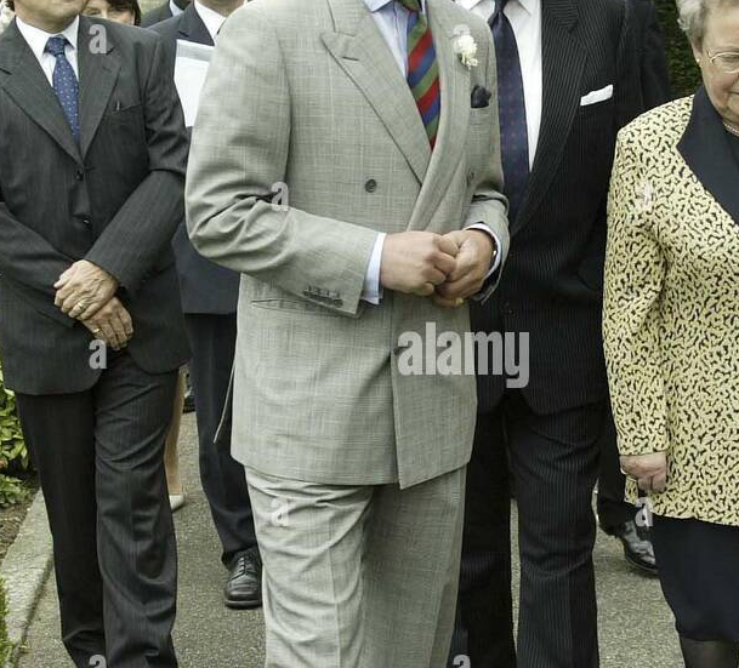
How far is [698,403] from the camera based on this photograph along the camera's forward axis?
4715 millimetres

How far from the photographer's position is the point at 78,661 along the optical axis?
5832 millimetres

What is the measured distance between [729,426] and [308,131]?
4.58 feet

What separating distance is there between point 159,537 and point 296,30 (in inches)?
82.7

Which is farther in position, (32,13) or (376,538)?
(32,13)

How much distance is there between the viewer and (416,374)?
4082mm

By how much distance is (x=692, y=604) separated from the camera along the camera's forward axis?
188 inches

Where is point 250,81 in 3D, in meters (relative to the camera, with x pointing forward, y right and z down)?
(3.96, -0.25, -0.53)

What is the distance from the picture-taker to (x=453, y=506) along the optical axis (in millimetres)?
4257

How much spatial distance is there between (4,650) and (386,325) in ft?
6.06

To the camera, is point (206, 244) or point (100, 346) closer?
point (206, 244)

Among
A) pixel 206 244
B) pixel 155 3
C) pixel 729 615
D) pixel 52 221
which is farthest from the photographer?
pixel 155 3

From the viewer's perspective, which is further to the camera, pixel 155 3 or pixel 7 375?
pixel 155 3

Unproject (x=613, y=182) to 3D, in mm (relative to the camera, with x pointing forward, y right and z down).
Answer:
(4780, 623, -387)

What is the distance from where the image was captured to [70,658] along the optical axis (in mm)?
6162

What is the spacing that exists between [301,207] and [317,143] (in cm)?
14

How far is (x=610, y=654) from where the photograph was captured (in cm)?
626

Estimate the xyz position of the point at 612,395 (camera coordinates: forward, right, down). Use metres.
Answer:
(4.76, 0.62, 0.16)

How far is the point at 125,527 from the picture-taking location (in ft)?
18.2

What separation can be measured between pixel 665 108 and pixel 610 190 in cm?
25

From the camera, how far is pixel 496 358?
4.82 meters

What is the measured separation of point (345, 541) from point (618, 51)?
5.52ft

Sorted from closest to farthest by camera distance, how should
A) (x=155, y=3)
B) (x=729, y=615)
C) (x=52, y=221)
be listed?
(x=729, y=615)
(x=52, y=221)
(x=155, y=3)
